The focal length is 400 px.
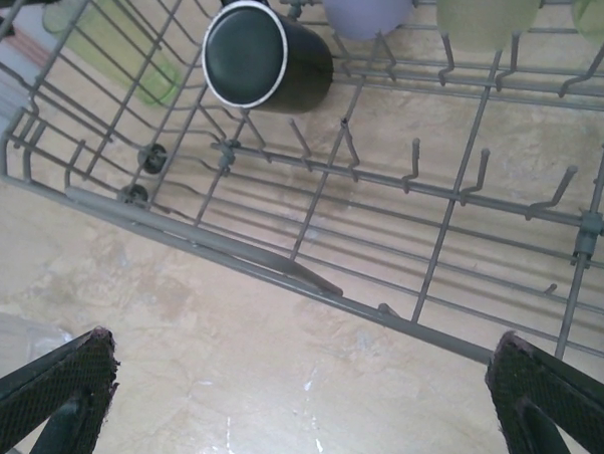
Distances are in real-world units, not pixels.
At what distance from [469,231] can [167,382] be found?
302mm

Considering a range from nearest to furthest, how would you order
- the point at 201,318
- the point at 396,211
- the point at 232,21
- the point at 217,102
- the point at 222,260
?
1. the point at 222,260
2. the point at 232,21
3. the point at 396,211
4. the point at 201,318
5. the point at 217,102

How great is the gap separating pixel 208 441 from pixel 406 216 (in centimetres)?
25.5

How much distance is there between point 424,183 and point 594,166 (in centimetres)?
12.6

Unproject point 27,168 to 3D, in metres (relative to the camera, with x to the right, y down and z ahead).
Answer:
(-0.235, -0.050, 0.332)

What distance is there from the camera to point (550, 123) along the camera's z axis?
328 millimetres

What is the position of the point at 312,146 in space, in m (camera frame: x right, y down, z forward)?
(0.011, -0.082, 0.402)

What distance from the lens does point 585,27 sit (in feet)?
0.99

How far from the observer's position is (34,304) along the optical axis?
0.46 meters

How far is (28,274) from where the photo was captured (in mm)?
486

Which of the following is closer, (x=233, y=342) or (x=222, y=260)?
(x=222, y=260)

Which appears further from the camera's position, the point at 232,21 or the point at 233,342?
the point at 233,342

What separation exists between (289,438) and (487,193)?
0.840 ft

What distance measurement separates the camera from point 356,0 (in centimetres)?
33.1

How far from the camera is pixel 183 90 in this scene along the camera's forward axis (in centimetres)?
49.4

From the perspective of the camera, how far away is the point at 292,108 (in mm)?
353

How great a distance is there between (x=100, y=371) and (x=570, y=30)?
42.3 cm

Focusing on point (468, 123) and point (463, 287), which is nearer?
point (463, 287)

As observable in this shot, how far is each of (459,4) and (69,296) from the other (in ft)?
1.59

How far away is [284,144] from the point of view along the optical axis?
414 mm

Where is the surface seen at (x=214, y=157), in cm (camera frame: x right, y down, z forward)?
(-9.8, -7.8, 43.8)

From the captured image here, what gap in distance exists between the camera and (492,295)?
300 millimetres

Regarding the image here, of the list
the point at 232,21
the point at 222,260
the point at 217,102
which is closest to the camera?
the point at 222,260
